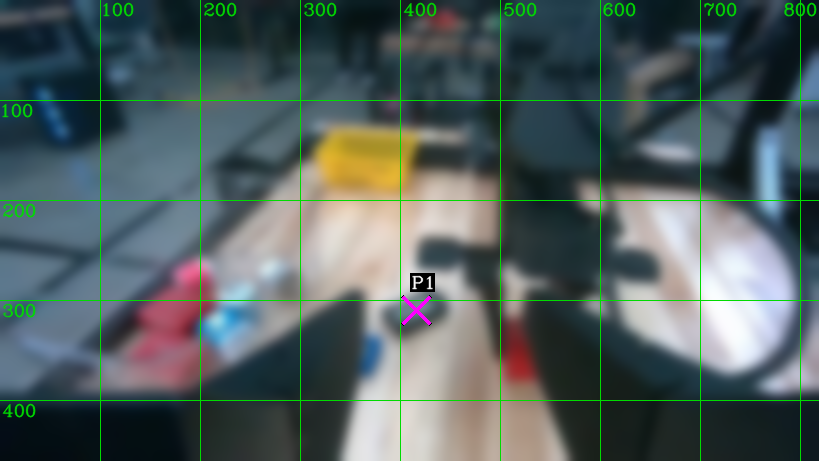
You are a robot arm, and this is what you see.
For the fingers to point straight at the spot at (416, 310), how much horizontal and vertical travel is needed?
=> 0.7 centimeters to the left and 16.7 centimeters down
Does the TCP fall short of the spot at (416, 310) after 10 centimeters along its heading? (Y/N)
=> Y
